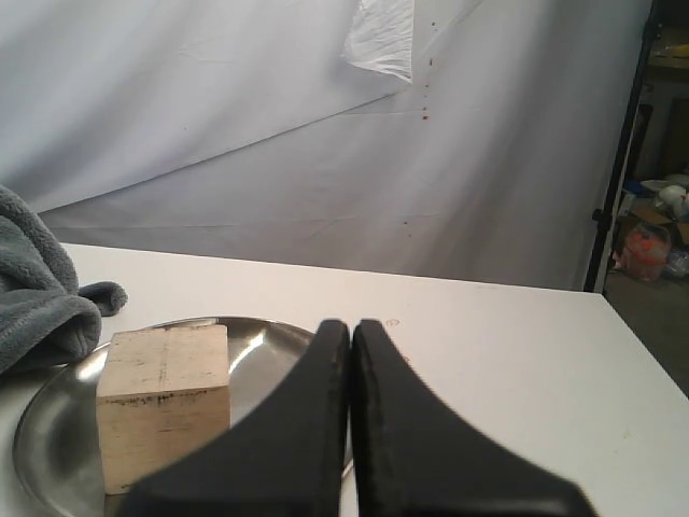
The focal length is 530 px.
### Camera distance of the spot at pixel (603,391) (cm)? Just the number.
51.2

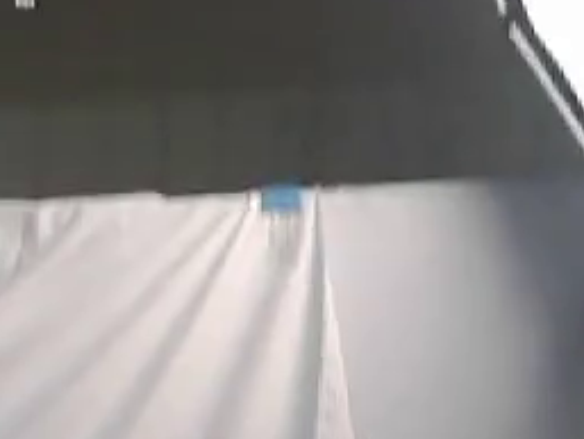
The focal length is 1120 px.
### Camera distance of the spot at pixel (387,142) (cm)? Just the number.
200.5

